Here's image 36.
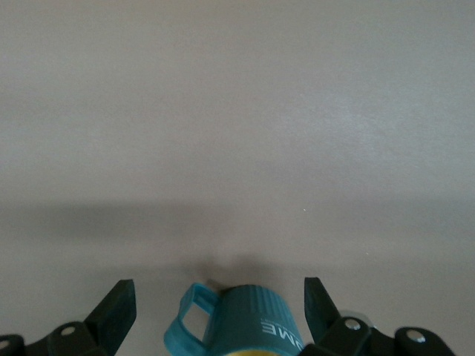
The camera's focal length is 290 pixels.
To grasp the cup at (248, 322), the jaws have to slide right.
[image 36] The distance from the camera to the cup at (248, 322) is 19.1 cm.
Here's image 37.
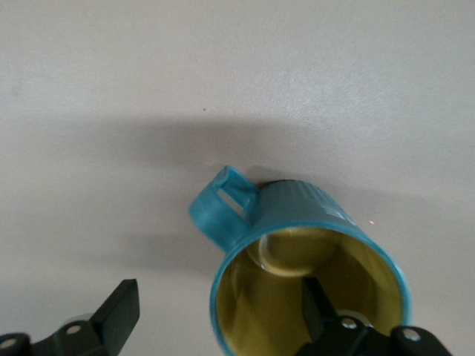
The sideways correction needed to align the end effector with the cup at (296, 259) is 5.3 cm to the right.
